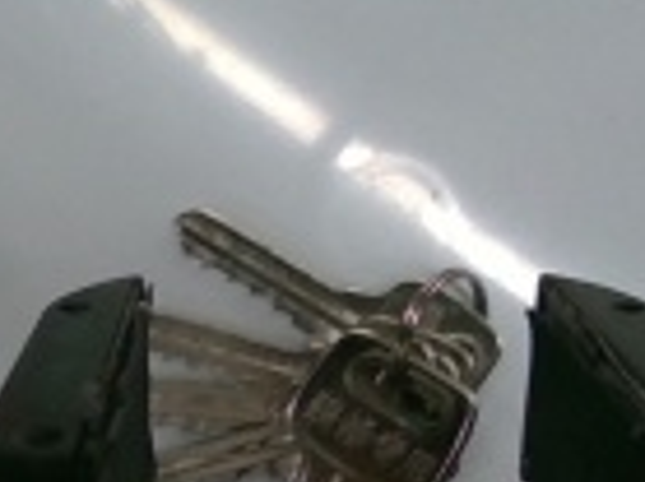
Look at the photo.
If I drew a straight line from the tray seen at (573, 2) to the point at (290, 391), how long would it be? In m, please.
0.076 metres.

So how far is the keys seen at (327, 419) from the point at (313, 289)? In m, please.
0.022 metres.

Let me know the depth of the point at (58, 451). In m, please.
0.070 metres.

